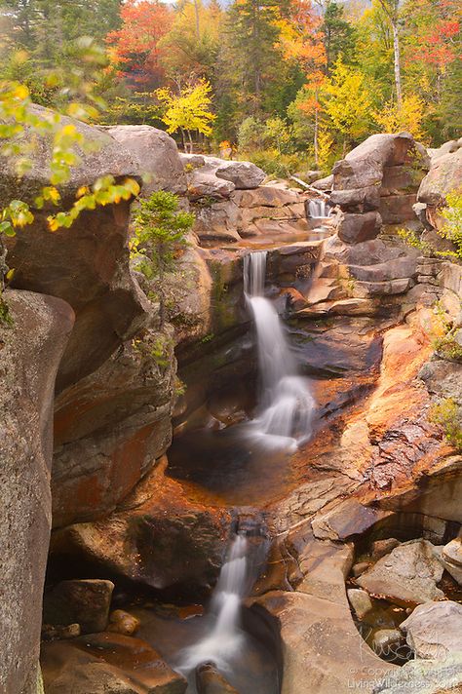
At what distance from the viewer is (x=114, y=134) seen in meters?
17.4

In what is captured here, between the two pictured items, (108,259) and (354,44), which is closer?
(108,259)

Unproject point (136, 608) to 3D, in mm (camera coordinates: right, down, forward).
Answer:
(-1687, 4693, 9367)

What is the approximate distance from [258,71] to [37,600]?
127ft

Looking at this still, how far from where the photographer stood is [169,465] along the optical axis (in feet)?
44.1

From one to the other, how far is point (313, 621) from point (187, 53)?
35964mm

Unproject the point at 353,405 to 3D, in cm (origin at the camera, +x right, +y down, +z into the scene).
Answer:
(351, 169, 1498)

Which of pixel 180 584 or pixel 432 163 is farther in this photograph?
pixel 432 163

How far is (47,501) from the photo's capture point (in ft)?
15.5

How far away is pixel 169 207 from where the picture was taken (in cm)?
1106

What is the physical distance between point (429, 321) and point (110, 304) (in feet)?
38.3

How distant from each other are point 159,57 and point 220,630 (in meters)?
37.0

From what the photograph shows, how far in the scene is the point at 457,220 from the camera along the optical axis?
40.9 ft

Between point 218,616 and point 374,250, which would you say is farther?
point 374,250

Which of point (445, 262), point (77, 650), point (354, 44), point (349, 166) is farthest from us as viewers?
point (354, 44)

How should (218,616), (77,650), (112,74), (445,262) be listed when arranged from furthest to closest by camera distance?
(112,74), (445,262), (218,616), (77,650)

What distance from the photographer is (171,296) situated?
14773 millimetres

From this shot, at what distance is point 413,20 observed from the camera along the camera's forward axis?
36688 mm

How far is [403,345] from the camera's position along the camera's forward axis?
634 inches

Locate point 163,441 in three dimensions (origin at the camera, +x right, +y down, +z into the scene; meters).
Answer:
(-1.50, 2.09, 11.59)

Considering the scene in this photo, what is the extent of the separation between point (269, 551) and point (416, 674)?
401 cm

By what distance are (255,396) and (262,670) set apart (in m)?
9.52

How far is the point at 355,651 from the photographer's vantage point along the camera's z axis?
7.47 m
